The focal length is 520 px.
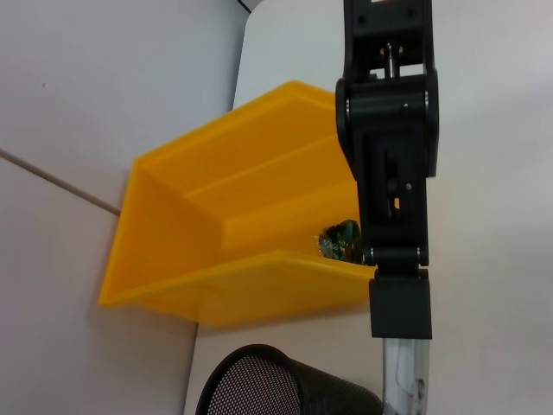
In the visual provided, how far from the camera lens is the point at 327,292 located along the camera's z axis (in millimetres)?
368

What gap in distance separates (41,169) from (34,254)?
0.069 m

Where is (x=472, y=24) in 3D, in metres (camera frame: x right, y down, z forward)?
(0.171, -0.157, 0.450)

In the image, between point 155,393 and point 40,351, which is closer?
point 40,351

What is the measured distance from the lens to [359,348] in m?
0.386

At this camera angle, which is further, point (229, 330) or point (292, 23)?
point (292, 23)

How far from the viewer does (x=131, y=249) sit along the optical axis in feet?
1.451

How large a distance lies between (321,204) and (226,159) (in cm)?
9.4

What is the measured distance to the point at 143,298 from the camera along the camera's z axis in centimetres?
39.6

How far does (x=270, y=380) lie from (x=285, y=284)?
0.067m

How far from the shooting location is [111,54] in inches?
20.34

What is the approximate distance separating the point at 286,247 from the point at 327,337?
0.318ft

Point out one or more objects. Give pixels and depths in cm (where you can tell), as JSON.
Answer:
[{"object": "black mesh pen holder", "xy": [276, 380]}, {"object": "clear pen", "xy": [403, 376]}, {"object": "trash can", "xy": [200, 234], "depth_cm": 50.7}]

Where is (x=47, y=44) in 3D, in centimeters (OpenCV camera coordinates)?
(-19.3, -14.3, 45.9)

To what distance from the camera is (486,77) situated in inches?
16.41

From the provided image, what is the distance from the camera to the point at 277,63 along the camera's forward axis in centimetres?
61.6

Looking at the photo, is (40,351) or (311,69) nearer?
(40,351)

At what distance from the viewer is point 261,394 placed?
0.313 metres
